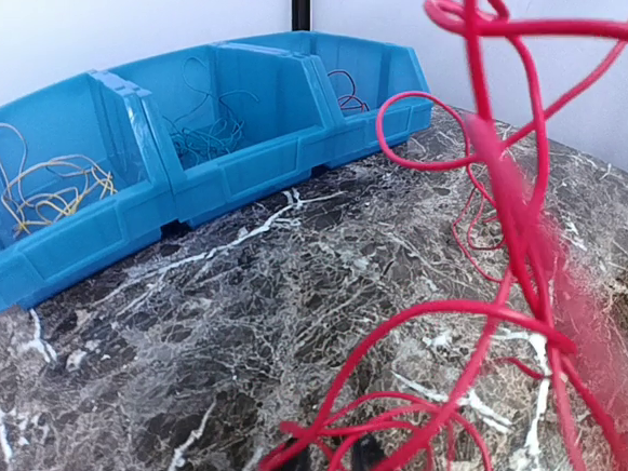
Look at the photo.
Across the image, toward the blue bin at (88,117), which way does the three-compartment bin at (243,122) need to go? Left or right?
=> left
Which vertical image direction gets the gripper out of the way of the three-compartment bin at (243,122)?
=> down
what vertical direction in the picture gets the gripper away from the blue bin at (88,117), down or up?
=> down
